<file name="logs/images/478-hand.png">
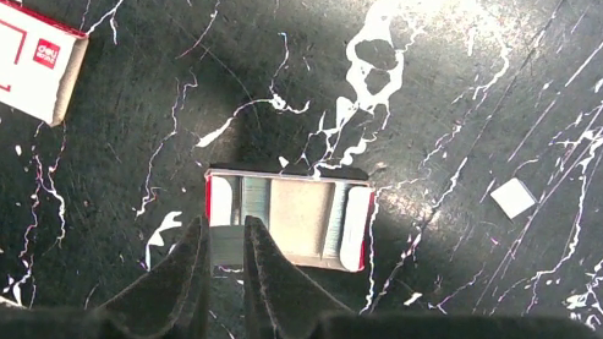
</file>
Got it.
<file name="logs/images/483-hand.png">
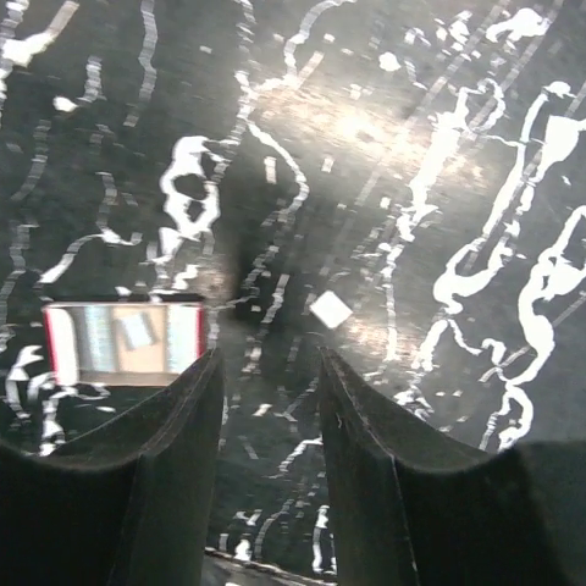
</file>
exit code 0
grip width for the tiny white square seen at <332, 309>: 0.7 inches
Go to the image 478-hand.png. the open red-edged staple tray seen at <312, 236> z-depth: 8.4 inches
